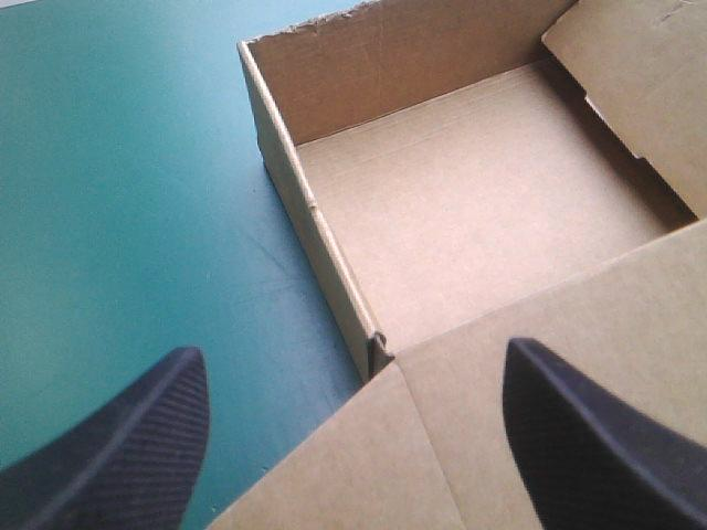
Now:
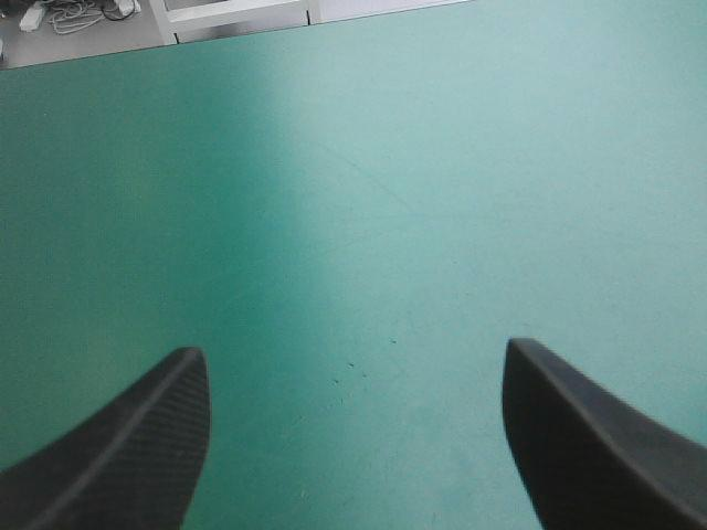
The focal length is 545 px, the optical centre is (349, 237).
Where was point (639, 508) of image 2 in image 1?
on the gripper
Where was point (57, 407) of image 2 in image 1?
out of view
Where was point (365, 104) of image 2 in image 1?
[236, 145]
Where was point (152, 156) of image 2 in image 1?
out of view
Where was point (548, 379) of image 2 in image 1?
on the gripper
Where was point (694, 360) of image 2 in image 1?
hidden
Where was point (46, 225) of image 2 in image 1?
out of view
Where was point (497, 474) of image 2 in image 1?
out of view
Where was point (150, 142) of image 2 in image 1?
out of view
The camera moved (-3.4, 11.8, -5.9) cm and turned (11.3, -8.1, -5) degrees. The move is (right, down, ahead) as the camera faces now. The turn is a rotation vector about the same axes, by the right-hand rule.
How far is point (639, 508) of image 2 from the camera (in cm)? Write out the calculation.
Same point in image 1: it moves with the camera, so can't triangulate
Depth ≈ 6.7 cm
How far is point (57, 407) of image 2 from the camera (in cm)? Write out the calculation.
Same point in image 1: out of view, so can't triangulate
Depth ≈ 29.2 cm
